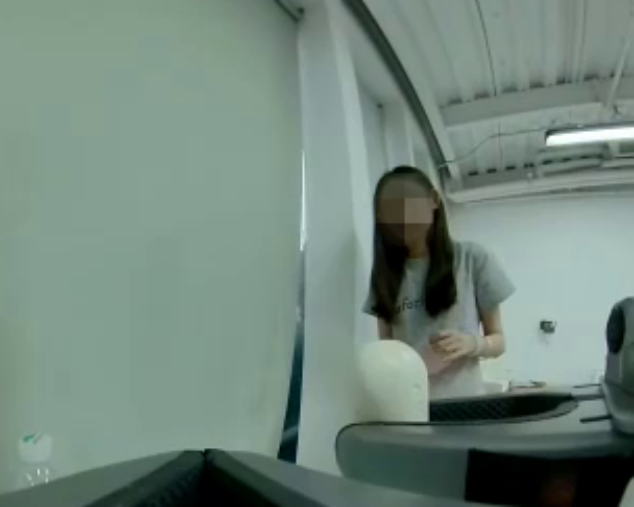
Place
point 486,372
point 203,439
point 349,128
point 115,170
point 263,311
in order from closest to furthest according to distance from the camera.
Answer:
point 115,170, point 203,439, point 263,311, point 349,128, point 486,372

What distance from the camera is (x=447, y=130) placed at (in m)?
3.066

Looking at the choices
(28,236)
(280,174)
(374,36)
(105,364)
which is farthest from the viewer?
(374,36)

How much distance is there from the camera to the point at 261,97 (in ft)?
3.691

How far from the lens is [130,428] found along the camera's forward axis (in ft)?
1.783

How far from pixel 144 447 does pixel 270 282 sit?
2.163 ft

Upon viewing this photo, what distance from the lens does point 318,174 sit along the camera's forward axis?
1334 mm

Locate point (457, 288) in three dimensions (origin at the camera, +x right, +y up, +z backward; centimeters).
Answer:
(36.4, -8.3, -83.5)

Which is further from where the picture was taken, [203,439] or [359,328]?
[359,328]

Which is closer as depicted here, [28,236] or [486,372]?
[28,236]

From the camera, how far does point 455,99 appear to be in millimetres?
2923

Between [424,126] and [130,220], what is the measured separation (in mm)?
3036

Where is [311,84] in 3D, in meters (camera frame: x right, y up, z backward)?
(0.010, 0.760, -1.405)

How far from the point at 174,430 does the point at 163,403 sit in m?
0.092

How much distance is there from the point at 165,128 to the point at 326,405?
111.0 cm

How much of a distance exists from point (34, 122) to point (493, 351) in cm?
116.5

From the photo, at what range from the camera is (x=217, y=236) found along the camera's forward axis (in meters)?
0.858

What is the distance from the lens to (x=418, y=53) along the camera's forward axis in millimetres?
2339

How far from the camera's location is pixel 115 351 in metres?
0.537

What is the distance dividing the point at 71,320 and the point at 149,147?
1.444 feet

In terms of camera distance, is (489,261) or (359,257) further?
(359,257)

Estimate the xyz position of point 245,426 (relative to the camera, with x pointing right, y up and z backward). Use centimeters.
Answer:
(-20.8, -56.8, -92.3)

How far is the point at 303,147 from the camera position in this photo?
1374mm
